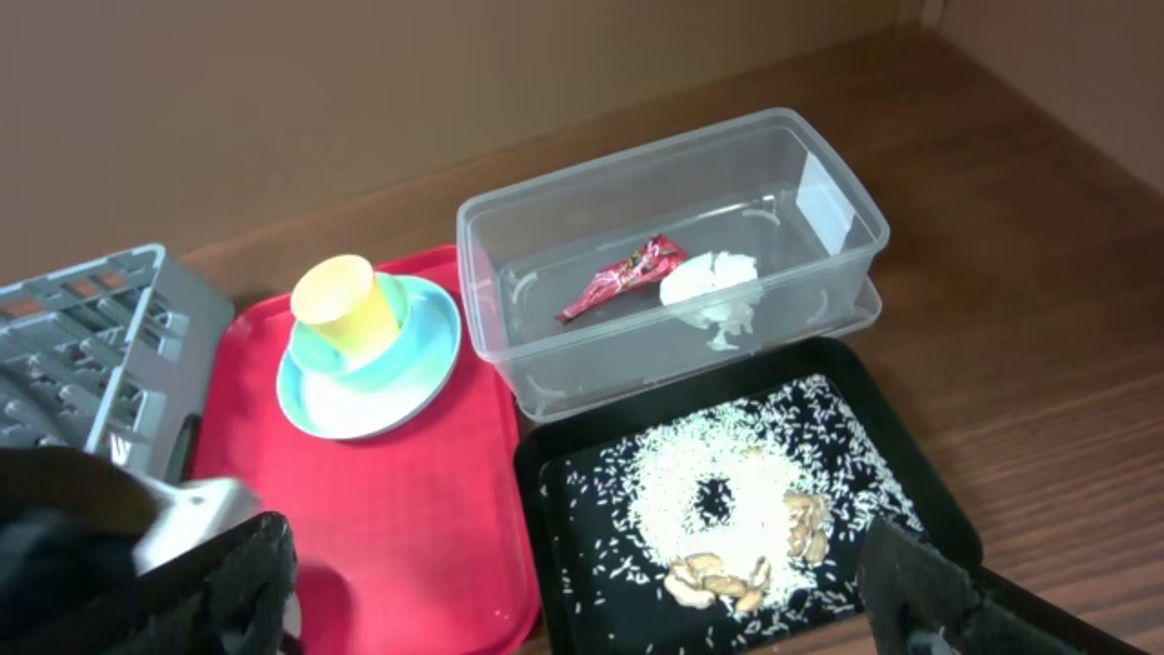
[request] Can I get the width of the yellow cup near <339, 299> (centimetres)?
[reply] 6.5
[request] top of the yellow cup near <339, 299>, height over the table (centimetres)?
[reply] 9.2
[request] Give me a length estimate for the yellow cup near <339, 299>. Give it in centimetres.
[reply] 9.3
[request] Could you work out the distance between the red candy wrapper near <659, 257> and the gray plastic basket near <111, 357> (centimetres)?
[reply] 57.9
